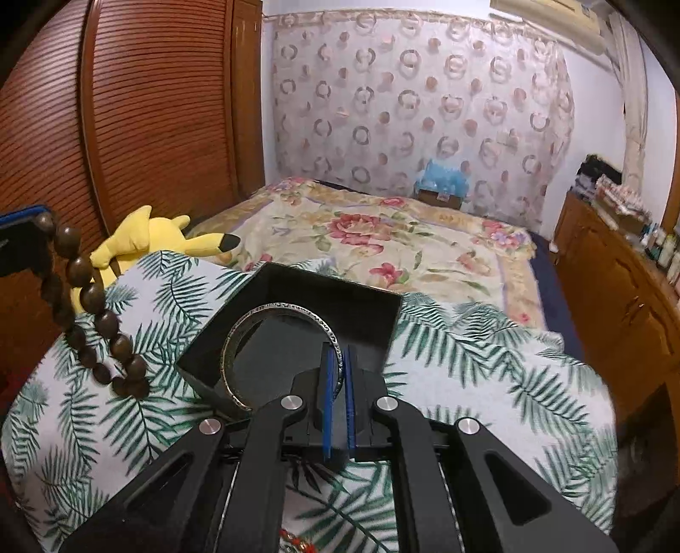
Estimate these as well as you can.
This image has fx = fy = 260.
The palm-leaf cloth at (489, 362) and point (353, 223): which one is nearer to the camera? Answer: the palm-leaf cloth at (489, 362)
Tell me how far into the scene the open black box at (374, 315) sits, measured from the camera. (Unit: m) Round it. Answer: 0.22m
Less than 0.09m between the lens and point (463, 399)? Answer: no
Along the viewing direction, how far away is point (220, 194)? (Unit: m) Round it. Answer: 1.13m
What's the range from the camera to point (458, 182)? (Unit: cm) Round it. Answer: 159cm
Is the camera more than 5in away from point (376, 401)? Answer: no
